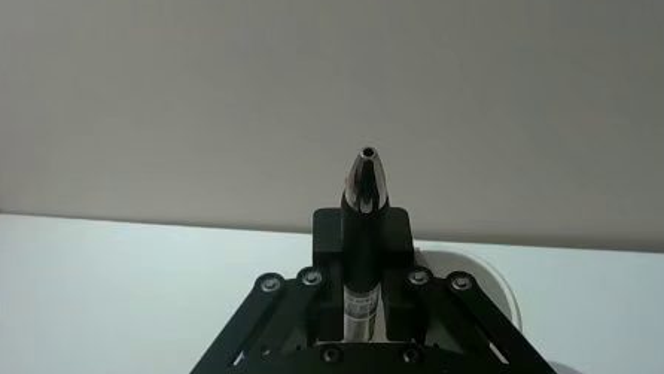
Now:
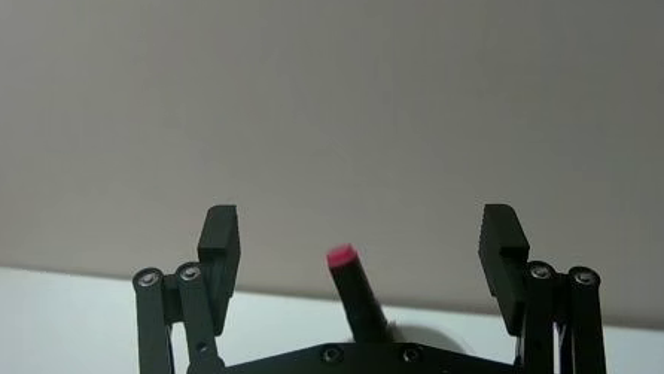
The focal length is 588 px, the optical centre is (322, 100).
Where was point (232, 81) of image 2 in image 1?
[237, 12]
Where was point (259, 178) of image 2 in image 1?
[269, 114]
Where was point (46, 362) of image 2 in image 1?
[66, 303]
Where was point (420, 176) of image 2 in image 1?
[436, 107]
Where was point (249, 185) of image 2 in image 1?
[259, 122]
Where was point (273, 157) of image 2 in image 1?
[282, 92]
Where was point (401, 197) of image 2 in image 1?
[415, 130]
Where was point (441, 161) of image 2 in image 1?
[457, 90]
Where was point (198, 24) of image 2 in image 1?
out of view
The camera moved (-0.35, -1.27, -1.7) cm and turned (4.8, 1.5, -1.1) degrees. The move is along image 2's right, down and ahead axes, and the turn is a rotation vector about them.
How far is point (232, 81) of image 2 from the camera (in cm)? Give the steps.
Match in image 1: (237, 12)
Lens distortion: small
Corrected for the turn = (237, 12) rotated by (-4.8, -1.5, 1.1) degrees = (223, 60)
Parallax in y = 60 - 81 = -21 px
Pixels from centre = 60 - 100 = -40 px
Depth = (focal length * move down - pixels from centre * move ahead) / parallax = (588 * (-1.27) - (-40) * (-1.7)) / (-21) = (-746.76 - 68) / (-21) = -814.76 / (-21) = 38.8 cm
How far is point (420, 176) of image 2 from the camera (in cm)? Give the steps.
Match in image 1: (436, 107)
Lens distortion: small
Corrected for the turn = (436, 107) rotated by (-4.8, -1.5, 1.1) degrees = (420, 158)
Parallax in y = 158 - 176 = -18 px
Pixels from centre = 158 - 100 = 58 px
Depth = (focal length * move down - pixels from centre * move ahead) / parallax = (588 * (-1.27) - 58 * (-1.7)) / (-18) = (-746.76 - (-98.6)) / (-18) = -648.16 / (-18) = 36.0 cm
